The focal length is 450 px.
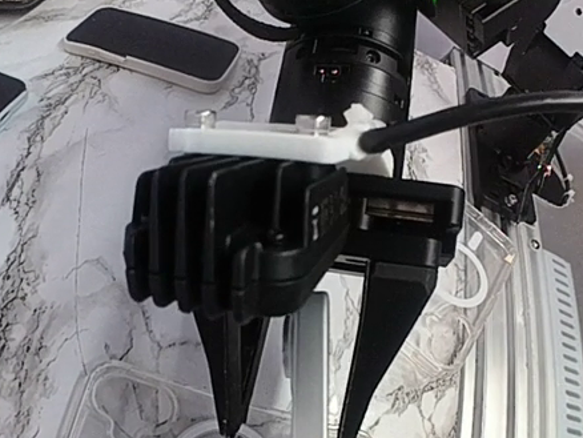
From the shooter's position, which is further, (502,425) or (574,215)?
(574,215)

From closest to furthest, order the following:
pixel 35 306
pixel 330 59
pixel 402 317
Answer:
1. pixel 402 317
2. pixel 330 59
3. pixel 35 306

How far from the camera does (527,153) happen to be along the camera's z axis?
398mm

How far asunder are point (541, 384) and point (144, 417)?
0.879 feet

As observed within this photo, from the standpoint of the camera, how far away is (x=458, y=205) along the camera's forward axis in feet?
0.443

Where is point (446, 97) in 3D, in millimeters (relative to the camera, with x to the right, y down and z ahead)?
(171, -137, 470)

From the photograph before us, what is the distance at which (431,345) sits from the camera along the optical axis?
268 mm

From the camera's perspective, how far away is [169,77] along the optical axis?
0.345 m

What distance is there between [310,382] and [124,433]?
0.474 ft

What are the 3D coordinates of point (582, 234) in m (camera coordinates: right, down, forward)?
(0.308, 0.012, 0.409)

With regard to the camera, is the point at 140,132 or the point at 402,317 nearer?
the point at 402,317

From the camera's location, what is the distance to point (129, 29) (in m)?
0.360

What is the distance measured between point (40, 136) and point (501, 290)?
1.180 ft

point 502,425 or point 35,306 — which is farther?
point 502,425

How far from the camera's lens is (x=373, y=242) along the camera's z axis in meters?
0.139

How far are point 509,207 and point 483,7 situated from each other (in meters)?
0.263

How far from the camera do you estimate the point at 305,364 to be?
0.096m

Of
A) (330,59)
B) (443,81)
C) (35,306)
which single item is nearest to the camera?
(330,59)

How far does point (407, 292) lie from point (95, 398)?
0.159 meters

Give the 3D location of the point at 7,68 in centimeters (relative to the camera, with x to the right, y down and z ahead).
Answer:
(-23.6, -12.8, 31.0)

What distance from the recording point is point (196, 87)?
0.348 m

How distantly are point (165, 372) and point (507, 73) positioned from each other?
1.229 feet

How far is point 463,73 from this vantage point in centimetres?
54.1
